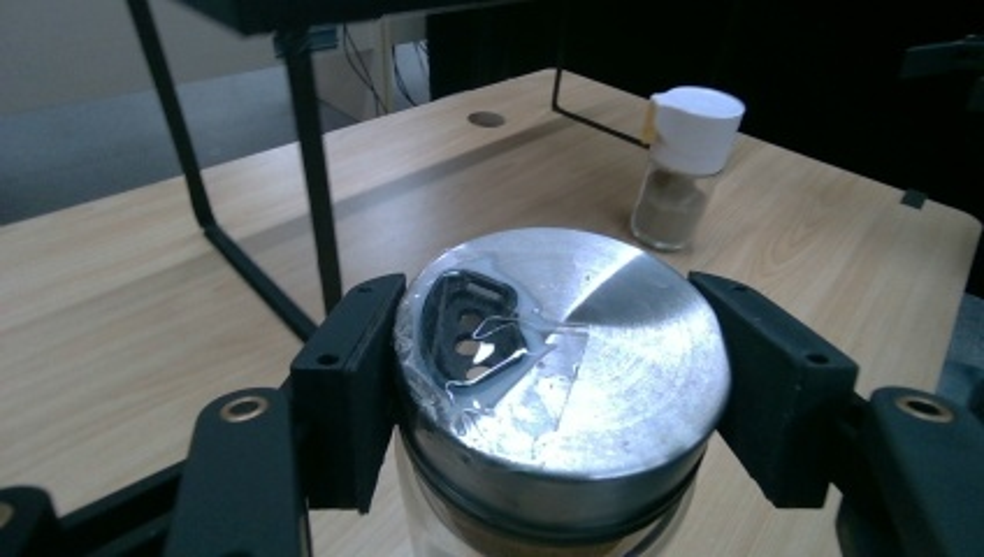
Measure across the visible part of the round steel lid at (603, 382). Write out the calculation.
Physical size ~ 5.0 cm
Edges: (402, 382), (727, 382)
Size in pixels = 727 - 402 = 325 px
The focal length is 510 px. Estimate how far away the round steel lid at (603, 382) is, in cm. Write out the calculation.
Distance from the camera = focal length * physical size / size in pixels = 510 * 5.0 / 325 = 7.8 cm
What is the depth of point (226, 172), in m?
0.608
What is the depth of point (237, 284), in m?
0.456
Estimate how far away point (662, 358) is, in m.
0.081
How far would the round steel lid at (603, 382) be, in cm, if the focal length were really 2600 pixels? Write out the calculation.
Distance from the camera = focal length * physical size / size in pixels = 2600 * 5.0 / 325 = 40.0 cm
